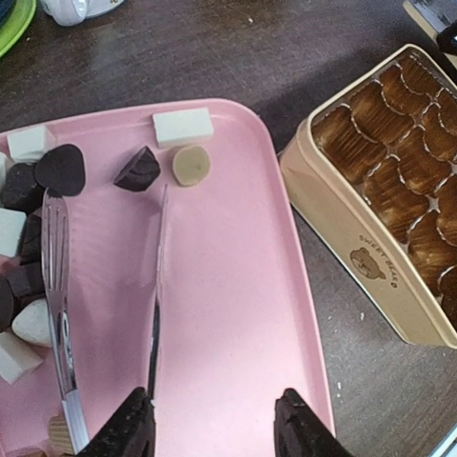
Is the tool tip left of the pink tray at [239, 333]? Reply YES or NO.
YES
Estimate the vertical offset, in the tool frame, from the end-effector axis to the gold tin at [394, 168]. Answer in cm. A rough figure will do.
Up: 5 cm
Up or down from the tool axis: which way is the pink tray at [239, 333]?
Down
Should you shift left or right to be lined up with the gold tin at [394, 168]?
Right
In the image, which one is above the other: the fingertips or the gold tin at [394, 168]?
The gold tin at [394, 168]
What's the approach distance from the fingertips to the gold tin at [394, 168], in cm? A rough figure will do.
About 12 cm
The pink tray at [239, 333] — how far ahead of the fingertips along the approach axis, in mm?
About 83 mm
